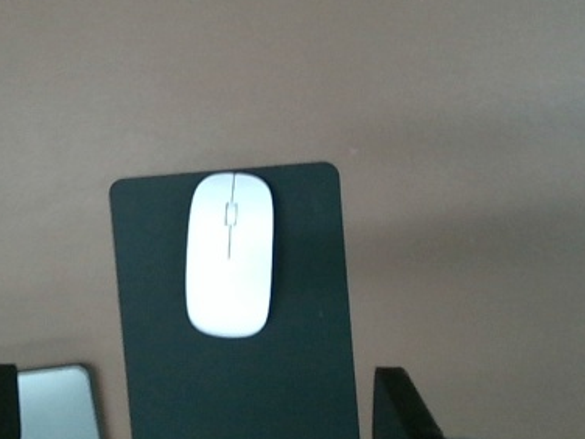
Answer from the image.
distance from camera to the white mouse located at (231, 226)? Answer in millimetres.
396 millimetres
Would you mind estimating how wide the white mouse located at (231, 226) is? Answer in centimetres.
5.6 centimetres
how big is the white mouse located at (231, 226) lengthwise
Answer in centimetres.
11.1 centimetres
